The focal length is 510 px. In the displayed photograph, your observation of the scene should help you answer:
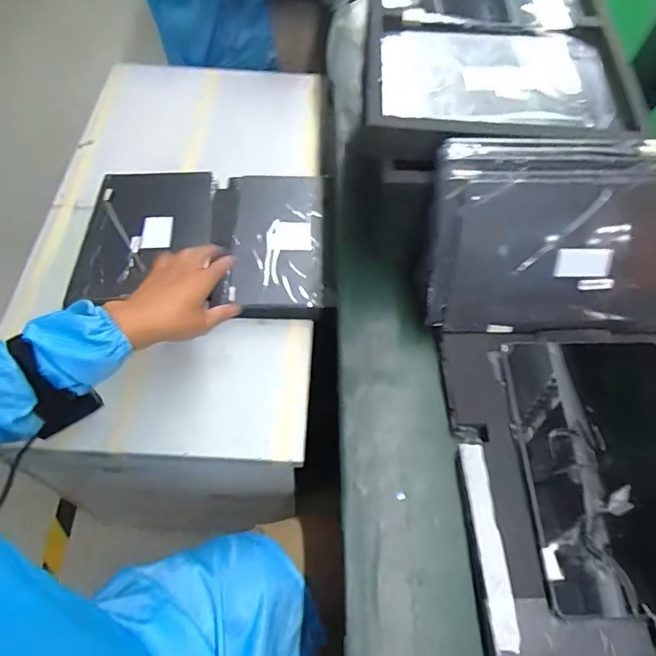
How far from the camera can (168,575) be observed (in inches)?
24.49

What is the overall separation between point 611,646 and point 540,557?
80 mm

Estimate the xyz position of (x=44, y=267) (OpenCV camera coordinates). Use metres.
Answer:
(-0.455, -0.098, 0.824)

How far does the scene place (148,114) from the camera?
0.922 m

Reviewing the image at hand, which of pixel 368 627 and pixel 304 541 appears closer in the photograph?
pixel 368 627

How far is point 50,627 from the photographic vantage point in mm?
366

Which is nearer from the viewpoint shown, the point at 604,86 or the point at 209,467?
the point at 604,86

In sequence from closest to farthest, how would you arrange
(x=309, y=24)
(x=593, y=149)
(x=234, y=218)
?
(x=593, y=149), (x=234, y=218), (x=309, y=24)

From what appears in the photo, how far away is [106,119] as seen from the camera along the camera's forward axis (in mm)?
918

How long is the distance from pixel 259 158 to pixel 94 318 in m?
0.562

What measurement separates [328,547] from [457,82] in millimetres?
600

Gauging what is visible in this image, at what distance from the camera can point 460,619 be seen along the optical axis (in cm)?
44.0

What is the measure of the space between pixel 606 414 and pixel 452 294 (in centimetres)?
19.3

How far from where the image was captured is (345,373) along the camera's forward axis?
568 mm

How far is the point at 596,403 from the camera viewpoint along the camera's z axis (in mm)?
506

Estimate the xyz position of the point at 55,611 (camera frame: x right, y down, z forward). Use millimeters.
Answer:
(-207, 216, 390)

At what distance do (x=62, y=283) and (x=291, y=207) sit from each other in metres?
0.396

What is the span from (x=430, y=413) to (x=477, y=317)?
11.8 cm

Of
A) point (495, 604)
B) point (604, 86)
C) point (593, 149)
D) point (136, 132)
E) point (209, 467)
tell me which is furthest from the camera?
point (136, 132)

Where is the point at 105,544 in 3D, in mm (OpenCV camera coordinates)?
(-468, 455, 1077)

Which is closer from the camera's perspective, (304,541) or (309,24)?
(304,541)

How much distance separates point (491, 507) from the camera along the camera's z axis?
47.6 cm

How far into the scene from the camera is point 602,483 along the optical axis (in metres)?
0.747
